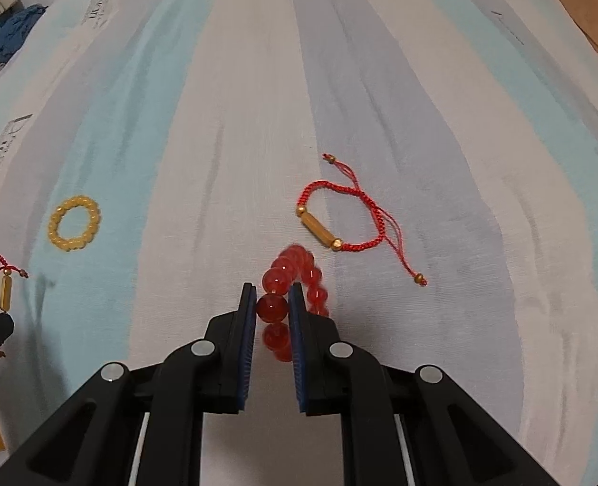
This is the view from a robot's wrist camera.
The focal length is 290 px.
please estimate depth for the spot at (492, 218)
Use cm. Approx. 21.4 cm
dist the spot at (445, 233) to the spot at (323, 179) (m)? Approx. 0.107 m
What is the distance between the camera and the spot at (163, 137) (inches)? Approx. 10.3 in
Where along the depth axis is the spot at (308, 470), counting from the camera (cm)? Approx. 15.2 cm
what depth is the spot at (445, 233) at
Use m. Approx. 0.211 m
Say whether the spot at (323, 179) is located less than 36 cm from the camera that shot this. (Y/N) Y
